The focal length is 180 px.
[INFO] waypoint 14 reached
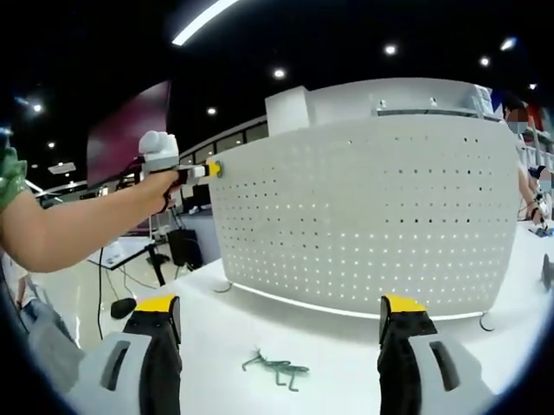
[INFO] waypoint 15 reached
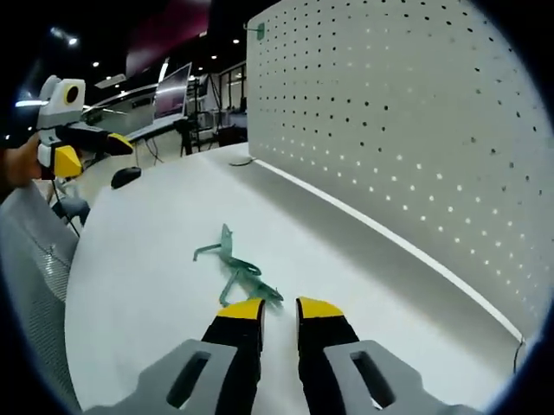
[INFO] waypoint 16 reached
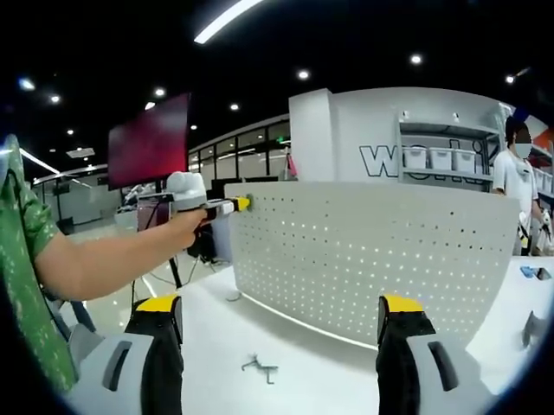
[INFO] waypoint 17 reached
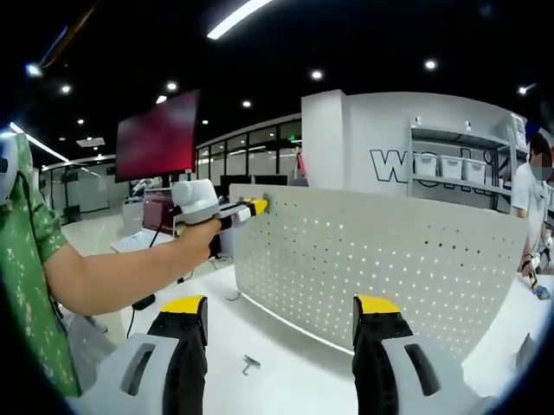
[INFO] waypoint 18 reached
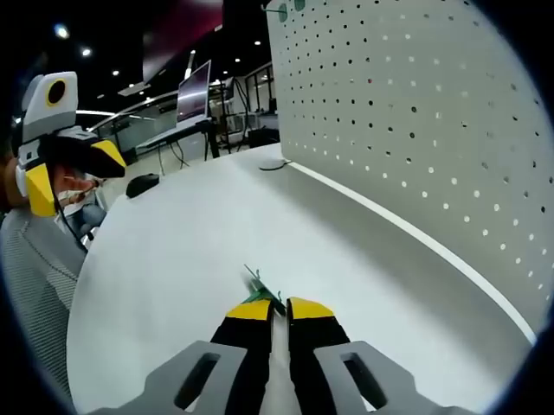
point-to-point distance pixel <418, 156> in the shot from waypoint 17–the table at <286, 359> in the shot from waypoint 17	213 cm
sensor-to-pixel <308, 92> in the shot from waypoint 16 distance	243 cm
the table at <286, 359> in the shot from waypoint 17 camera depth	32 cm
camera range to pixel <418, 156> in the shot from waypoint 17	150 cm
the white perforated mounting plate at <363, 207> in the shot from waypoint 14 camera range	27 cm
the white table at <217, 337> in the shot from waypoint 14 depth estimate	29 cm
